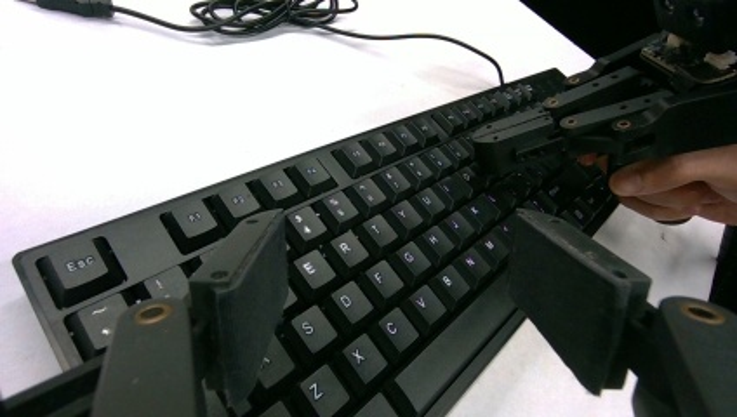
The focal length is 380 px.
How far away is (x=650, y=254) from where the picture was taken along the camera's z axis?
279 mm

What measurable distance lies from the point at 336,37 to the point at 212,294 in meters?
0.280

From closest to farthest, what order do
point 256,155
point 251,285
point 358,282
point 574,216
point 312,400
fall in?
point 251,285, point 312,400, point 358,282, point 256,155, point 574,216

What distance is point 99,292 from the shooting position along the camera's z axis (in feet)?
0.400

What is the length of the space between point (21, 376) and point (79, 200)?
6.8cm

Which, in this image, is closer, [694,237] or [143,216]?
[143,216]

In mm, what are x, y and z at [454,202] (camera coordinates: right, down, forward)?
(46, -3, 204)

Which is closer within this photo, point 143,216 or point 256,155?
point 143,216

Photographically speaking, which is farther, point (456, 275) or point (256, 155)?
point (256, 155)

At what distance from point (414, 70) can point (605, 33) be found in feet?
1.619

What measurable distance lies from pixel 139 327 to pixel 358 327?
3.75 inches

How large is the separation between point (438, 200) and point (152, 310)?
0.154 metres

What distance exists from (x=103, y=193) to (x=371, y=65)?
206mm

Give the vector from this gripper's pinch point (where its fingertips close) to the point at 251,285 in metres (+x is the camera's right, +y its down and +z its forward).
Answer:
(-0.033, 0.008, -0.038)

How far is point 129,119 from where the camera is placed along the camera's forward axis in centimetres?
18.6

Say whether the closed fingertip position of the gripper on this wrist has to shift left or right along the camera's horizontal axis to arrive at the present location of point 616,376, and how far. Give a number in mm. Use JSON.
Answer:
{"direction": "right", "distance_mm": 37}

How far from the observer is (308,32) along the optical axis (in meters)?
0.290

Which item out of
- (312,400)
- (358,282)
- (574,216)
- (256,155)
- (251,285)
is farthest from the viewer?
(574,216)

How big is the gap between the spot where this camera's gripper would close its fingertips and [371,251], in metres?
0.058

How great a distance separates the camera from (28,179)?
151 mm

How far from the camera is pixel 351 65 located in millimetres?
285

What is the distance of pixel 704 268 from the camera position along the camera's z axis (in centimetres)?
29.4

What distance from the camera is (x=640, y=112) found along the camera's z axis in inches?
6.79

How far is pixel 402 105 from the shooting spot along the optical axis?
0.278 meters

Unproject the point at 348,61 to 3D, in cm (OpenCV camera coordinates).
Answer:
(-1.5, -11.2, 28.6)

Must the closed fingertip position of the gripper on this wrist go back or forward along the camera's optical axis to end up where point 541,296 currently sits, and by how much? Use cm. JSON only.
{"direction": "back", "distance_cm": 2.6}

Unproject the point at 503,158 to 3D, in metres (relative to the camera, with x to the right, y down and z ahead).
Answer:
(0.073, -0.027, 0.204)
